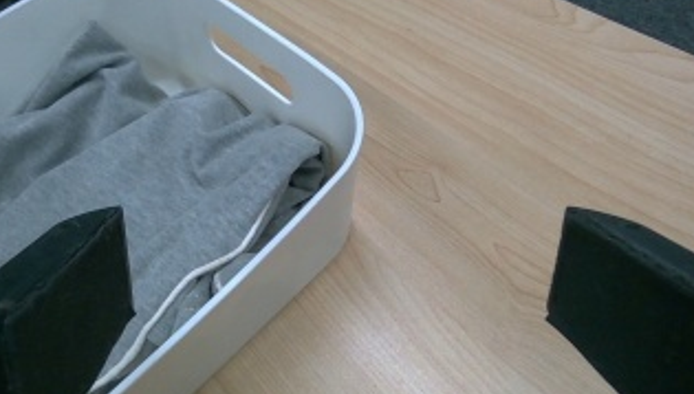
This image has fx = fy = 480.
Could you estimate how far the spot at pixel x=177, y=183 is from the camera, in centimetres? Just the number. 24.3
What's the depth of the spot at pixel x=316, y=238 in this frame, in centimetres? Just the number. 20.0
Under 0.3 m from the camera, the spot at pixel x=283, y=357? Yes.
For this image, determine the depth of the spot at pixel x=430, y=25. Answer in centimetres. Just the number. 34.6
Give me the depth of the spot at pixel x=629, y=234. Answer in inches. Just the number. 3.3
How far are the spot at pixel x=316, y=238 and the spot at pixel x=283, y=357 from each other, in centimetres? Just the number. 7.4
